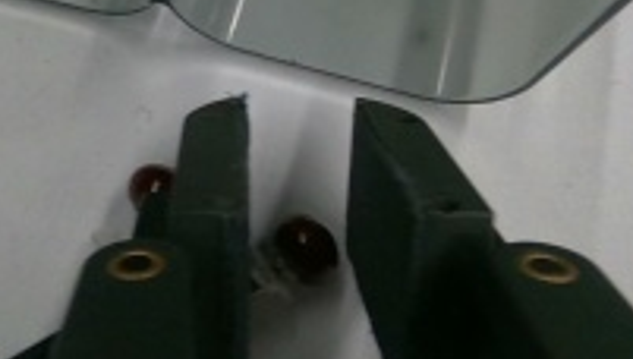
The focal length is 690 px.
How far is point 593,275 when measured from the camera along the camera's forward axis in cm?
6.9

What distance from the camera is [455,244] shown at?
7.3 centimetres

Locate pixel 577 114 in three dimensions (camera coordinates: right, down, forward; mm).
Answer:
(47, -12, 129)

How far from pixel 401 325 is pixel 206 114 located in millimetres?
37

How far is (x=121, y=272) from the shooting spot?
0.064m

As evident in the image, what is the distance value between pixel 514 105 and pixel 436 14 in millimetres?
39

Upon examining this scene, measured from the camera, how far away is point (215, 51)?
12.2 cm

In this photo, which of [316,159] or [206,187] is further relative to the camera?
[316,159]

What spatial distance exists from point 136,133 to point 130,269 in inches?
2.14

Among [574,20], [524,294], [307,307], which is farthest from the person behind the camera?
[307,307]

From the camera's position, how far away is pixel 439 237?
7.3 cm

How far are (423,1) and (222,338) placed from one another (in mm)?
52

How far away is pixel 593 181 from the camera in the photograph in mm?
126

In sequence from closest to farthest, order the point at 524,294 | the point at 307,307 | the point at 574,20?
the point at 524,294
the point at 574,20
the point at 307,307

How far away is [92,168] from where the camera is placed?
0.373 ft

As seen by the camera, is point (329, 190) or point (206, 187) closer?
point (206, 187)

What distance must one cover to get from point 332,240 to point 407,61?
1.25 inches

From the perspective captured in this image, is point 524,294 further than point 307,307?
No

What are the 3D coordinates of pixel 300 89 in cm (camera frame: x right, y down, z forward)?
(-0.3, -1.6, 12.3)

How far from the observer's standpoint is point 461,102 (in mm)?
126

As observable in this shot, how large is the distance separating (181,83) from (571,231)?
0.072m

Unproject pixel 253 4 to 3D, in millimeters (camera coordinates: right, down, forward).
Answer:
(-10, -27, 104)

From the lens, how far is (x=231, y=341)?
7.3cm
